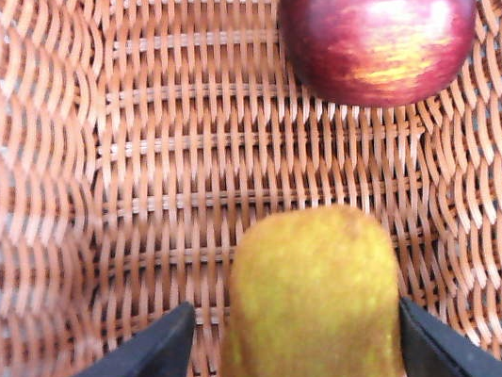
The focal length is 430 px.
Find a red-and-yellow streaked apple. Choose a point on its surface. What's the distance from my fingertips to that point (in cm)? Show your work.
Where the fingertips would meet: at (300, 312), depth ≈ 12.3 cm
Red-and-yellow streaked apple: at (380, 35), depth ≈ 13.0 cm
Forward = object depth - fingertip depth = 13.0 - 12.3 = 0.7 cm
Right of the fingertips ≈ 2.4 cm
Down from the fingertips ≈ -8.3 cm
Straight-line distance = √(forward² + right² + down²) = √(0.7² + 2.4² + (-8.3)²) = 8.7 cm
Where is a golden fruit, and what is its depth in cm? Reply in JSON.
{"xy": [314, 322], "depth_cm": 10.9}
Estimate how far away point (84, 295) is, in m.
0.15
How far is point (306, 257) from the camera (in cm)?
11.3
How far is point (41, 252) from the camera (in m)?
0.13
